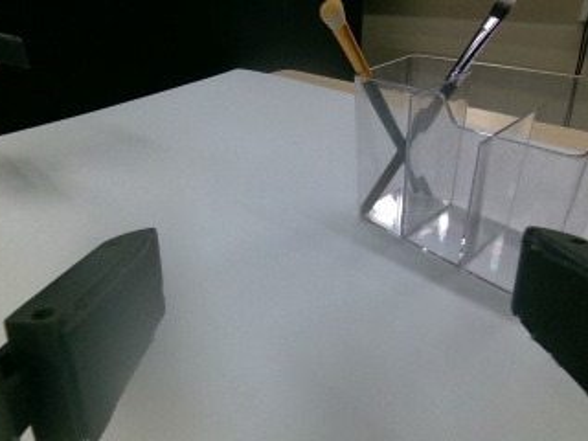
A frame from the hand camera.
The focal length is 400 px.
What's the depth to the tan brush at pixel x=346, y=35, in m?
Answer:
0.213
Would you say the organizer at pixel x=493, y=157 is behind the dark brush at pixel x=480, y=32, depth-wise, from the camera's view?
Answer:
No.
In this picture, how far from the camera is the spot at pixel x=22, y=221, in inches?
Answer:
12.7
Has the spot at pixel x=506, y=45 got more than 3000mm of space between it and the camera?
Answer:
No.
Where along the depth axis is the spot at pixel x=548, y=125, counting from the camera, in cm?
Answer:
21.0
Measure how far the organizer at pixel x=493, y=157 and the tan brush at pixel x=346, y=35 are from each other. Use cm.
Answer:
10.0
